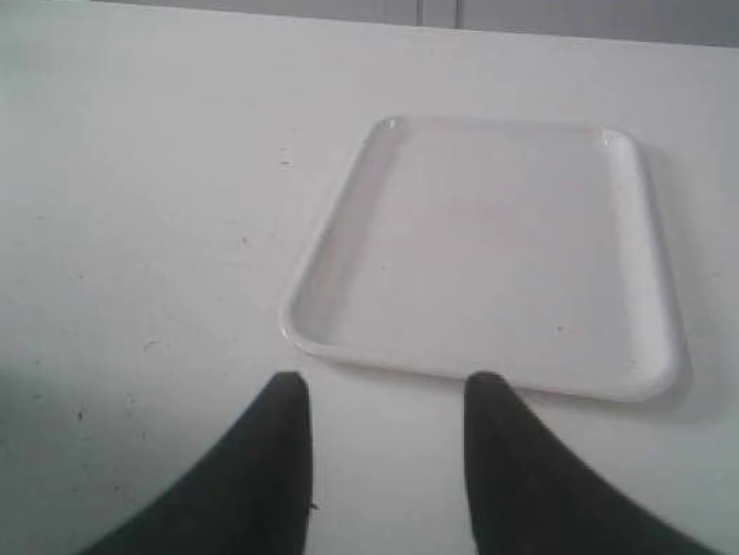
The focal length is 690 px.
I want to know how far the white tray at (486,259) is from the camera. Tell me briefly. Depth: 15 in.
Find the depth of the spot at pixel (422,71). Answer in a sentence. I'd estimate 23 in.
